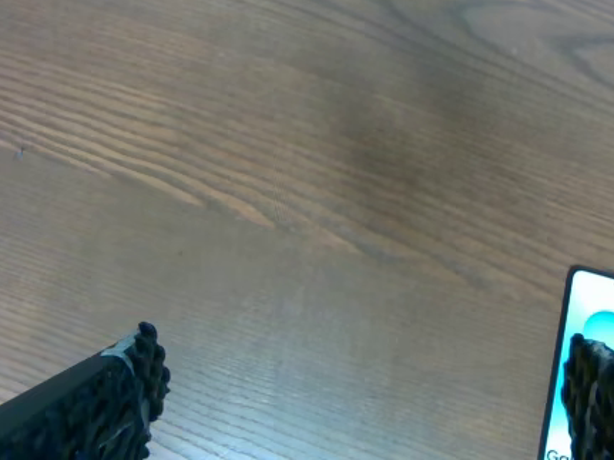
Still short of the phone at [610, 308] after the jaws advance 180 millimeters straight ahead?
Yes.
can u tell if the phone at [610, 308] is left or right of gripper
Right.
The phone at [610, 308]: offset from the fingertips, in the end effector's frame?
195 millimeters right, 166 millimeters down and 226 millimeters forward.
